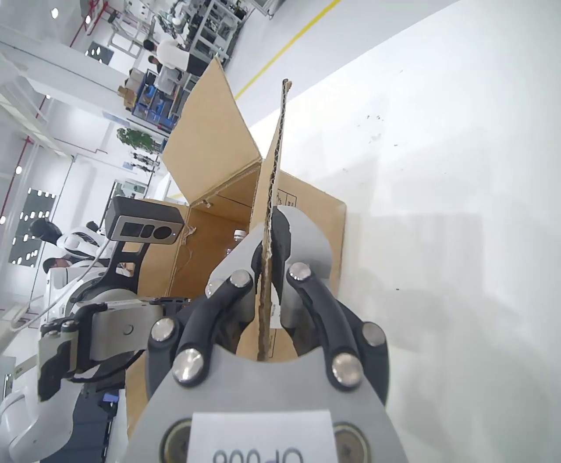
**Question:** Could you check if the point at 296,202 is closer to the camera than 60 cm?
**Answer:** yes

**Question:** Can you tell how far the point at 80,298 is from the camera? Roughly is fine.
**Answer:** approx. 22 cm

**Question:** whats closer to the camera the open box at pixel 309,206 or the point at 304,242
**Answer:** the point at 304,242

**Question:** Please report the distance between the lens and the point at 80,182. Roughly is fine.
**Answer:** approx. 556 cm

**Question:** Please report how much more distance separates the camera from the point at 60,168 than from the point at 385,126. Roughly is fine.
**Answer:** approx. 510 cm

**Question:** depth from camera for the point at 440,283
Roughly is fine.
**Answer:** approx. 20 cm

